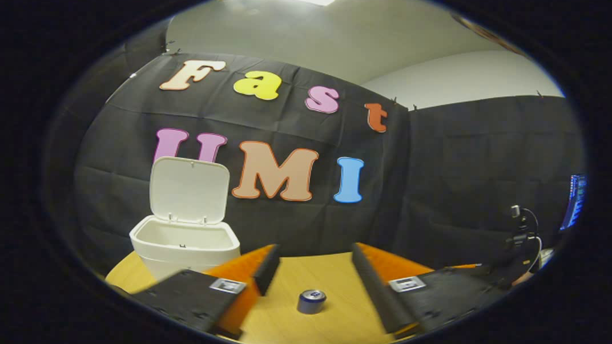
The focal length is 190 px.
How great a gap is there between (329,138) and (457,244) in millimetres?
942

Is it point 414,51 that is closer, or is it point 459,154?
point 459,154

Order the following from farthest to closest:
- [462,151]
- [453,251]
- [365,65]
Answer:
1. [365,65]
2. [462,151]
3. [453,251]

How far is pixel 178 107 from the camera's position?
600 millimetres

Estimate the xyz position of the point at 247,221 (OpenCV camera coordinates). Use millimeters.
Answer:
(-247, 235, 701)

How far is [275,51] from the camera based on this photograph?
1585 millimetres

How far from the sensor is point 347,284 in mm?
540

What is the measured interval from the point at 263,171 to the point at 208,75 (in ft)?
2.040

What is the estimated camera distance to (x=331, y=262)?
741 mm

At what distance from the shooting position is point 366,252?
0.118m

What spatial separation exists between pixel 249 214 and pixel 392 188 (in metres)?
0.794

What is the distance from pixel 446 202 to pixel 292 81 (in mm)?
1144

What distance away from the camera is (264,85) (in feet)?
2.557

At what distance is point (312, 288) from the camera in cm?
50.4

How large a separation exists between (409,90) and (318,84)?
3.836ft

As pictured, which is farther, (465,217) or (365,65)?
(365,65)

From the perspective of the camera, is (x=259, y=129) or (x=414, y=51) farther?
(x=414, y=51)

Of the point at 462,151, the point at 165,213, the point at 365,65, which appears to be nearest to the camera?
the point at 165,213

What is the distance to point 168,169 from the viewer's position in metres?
0.326

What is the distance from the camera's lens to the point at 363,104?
97.4cm

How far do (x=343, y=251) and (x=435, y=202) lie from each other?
2.032ft

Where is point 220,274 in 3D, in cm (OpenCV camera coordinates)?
(-5.4, 7.1, 8.5)

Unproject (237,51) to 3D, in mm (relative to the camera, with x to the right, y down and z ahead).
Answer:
(-828, -1593, 1537)
